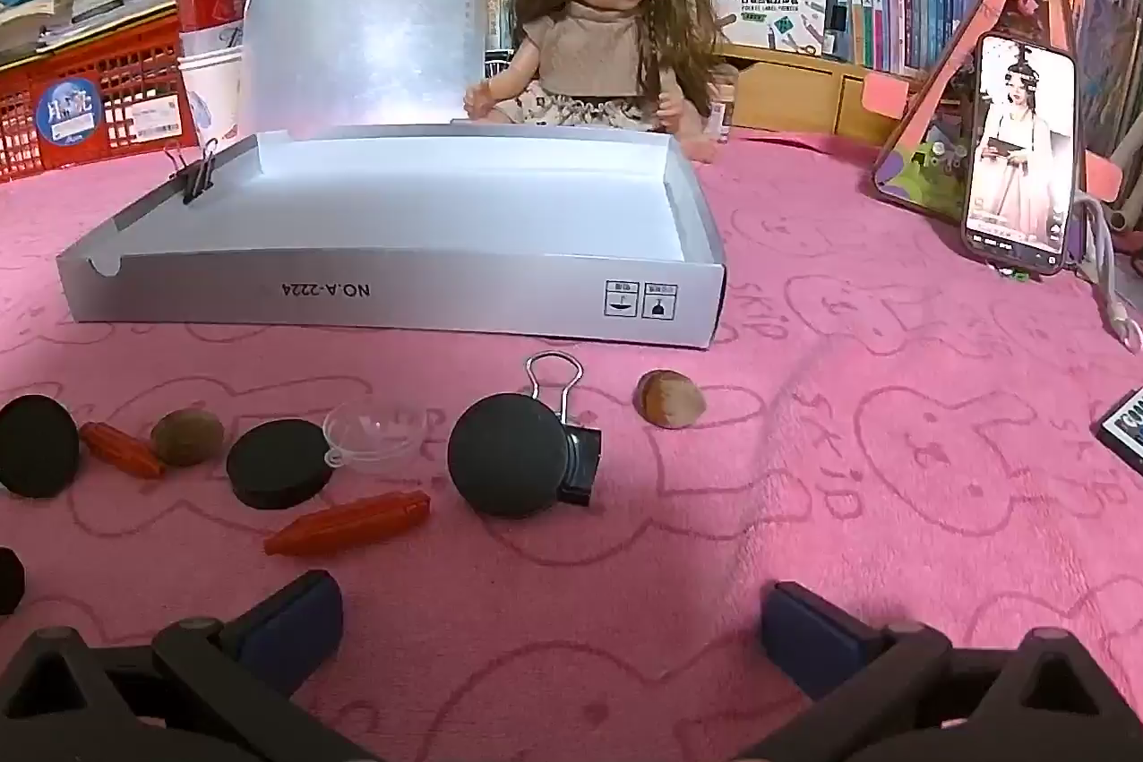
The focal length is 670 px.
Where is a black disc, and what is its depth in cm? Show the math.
Position in the image: (509, 455)
Opposite edges: (507, 393), (507, 517)
Apparent span = 517 - 393 = 124 px
Physical span: about 3.4 cm
Depth = focal length * physical span / apparent span = 670 * 3.4 / 124 = 18.4 cm
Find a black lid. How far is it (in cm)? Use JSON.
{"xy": [36, 434], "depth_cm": 17.1}
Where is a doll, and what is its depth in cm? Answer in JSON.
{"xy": [613, 14], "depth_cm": 48.1}
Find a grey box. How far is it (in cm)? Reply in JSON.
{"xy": [449, 228], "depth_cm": 34.5}
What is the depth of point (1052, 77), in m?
0.33
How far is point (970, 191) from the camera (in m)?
0.37
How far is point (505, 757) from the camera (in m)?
0.13
